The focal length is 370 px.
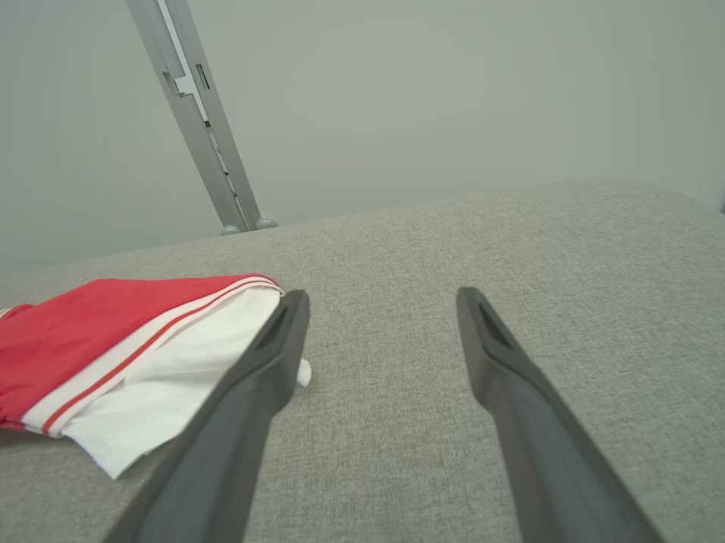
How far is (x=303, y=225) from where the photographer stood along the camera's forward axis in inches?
15.36

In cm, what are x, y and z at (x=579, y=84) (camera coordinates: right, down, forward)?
(35.1, -30.3, 58.6)

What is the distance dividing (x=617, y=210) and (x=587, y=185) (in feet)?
0.230

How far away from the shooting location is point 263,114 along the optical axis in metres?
0.597

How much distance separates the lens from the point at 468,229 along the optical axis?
1.050 feet

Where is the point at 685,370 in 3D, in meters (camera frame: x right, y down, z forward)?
(0.162, 0.050, 0.180)

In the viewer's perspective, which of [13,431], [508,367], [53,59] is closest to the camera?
[508,367]

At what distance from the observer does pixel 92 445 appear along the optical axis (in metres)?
0.177

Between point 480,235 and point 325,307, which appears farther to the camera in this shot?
point 480,235

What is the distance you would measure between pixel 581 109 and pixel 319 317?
24.21 inches

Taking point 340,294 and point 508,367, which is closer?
point 508,367

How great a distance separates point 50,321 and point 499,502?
0.287 meters

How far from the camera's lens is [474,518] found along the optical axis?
143 mm

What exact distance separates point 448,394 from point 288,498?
0.087 m

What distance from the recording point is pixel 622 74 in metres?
0.580

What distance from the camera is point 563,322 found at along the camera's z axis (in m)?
0.215

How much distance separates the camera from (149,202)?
662 millimetres

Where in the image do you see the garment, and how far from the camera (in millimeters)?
(75, 340), 228 millimeters
